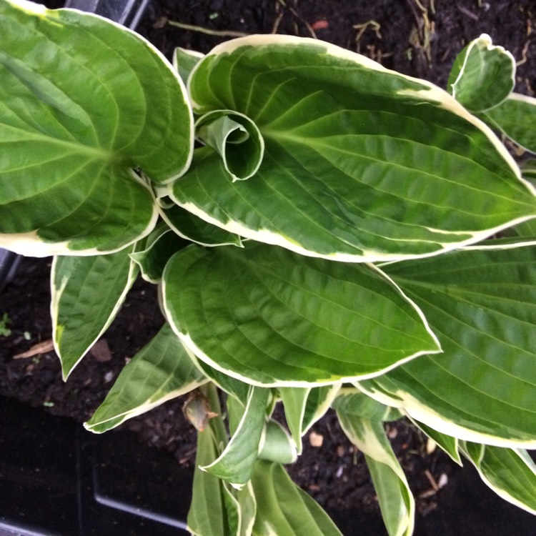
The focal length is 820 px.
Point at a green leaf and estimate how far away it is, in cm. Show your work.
Position in the image: (289, 316)
Opposite edges: (162, 293), (437, 342)
Size in the image = √((437 − 162)² + (342 − 293)²) = 279 px
Actual size ≈ 13.0 cm
Depth = focal length × actual size ÷ size in the image = 820 × 13.0 ÷ 279 = 38.2 cm
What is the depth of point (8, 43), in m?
0.335
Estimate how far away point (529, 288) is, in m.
0.407
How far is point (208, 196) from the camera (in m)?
0.377
